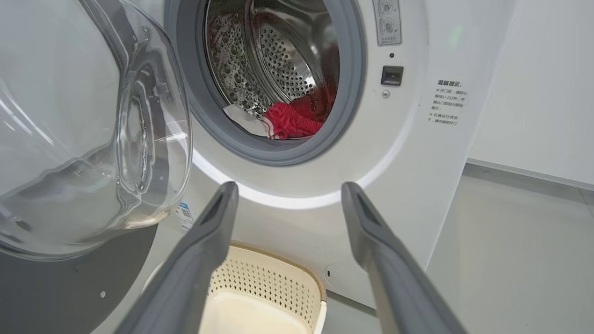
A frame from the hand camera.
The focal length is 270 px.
### Looking at this photo, what's the depth of the clothes at (290, 120) (mm)?
480 millimetres.

### Estimate how far from the lens the basket at (305, 289) is. (Unit: mm)
463 millimetres.

### How far away does point (240, 254) sit from the point where this was shot (mm)?
498 millimetres.

### how far the basket at (305, 289) from point (4, 323)
(Unit: mm)
394 millimetres.

### What's the camera's distance to point (4, 323) (mm)?
155 millimetres.

